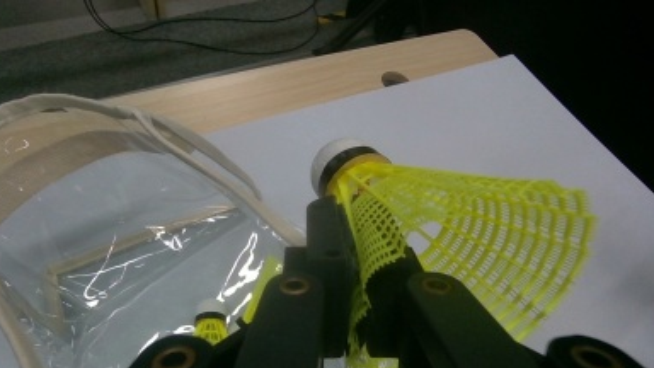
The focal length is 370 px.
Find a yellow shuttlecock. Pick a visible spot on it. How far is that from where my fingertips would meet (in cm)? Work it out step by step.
Where the fingertips would meet: pixel (340, 229), depth ≈ 11.4 cm
Yellow shuttlecock: pixel (212, 327), depth ≈ 30.1 cm
Forward = object depth - fingertip depth = 30.1 - 11.4 = 18.7 cm
Right of the fingertips ≈ -8.9 cm
Down from the fingertips ≈ 9.3 cm
Total distance = sqrt(forward^2 + right^2 + down^2) = sqrt(18.7^2 + (-8.9)^2 + 9.3^2) = 22.7 cm
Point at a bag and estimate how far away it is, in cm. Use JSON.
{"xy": [116, 227], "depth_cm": 35.2}
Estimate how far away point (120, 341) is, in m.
0.307
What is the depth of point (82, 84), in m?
1.257
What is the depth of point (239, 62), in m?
1.476
